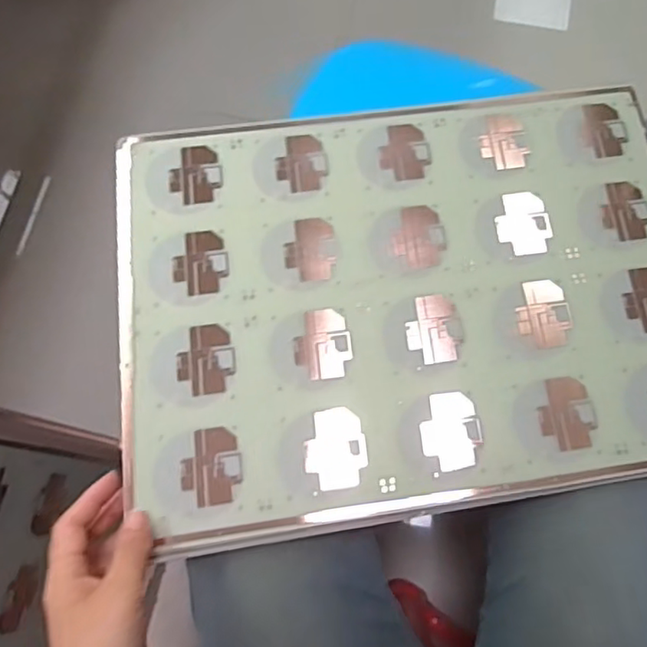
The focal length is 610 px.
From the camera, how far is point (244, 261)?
1.638 ft

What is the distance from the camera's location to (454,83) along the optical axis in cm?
55.4

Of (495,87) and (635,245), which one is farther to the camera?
(495,87)

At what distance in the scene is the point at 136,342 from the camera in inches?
19.23

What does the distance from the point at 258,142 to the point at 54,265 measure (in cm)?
69.5

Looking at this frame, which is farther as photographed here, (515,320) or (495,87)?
(495,87)

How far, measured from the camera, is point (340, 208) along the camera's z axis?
19.82 inches

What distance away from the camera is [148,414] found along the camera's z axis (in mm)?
469

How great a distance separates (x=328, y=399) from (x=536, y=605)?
8.82 inches

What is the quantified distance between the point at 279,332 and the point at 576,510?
0.26 meters

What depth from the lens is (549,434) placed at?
43.6cm

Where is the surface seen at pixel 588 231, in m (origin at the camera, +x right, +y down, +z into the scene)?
(0.221, -0.076, 0.476)

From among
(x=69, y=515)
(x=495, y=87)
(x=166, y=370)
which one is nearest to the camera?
(x=69, y=515)

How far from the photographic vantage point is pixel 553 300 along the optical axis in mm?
461

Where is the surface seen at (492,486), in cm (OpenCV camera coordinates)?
(12.6, 11.9, 43.3)

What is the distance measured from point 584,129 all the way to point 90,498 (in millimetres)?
483

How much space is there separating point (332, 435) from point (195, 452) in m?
0.10

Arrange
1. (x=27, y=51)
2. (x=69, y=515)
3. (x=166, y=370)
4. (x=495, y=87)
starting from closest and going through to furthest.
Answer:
(x=69, y=515) → (x=166, y=370) → (x=495, y=87) → (x=27, y=51)

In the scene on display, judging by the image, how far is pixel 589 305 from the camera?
18.09 inches

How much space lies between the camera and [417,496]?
43.5 cm

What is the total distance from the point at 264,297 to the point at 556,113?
0.30m

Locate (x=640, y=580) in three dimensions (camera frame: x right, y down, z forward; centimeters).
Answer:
(24.4, 19.7, 43.7)

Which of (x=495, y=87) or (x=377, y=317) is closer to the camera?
(x=377, y=317)
